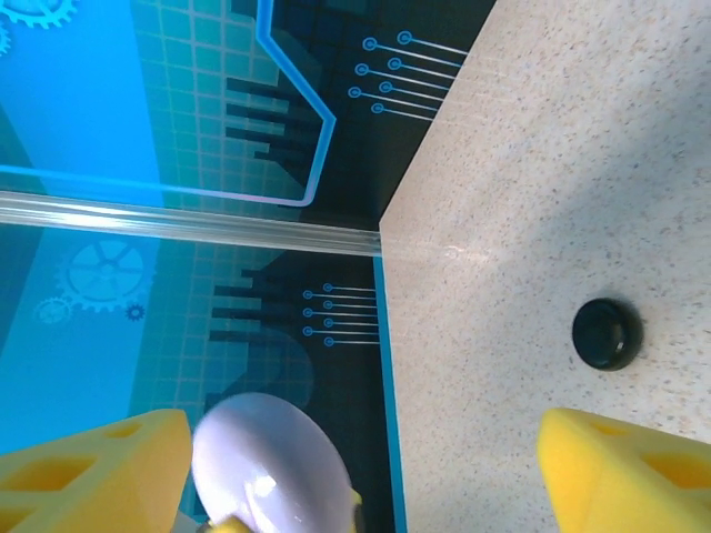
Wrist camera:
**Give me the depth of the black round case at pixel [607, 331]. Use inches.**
The black round case at pixel [607, 331] sits about 11.1 inches away.

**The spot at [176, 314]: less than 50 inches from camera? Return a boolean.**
True

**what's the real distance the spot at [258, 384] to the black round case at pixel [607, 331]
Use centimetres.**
57.7 centimetres

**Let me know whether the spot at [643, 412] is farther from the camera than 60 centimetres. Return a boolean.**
False

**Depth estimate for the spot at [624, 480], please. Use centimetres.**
6.5 centimetres, roughly.

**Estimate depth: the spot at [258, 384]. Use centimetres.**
Its depth is about 73.1 centimetres.

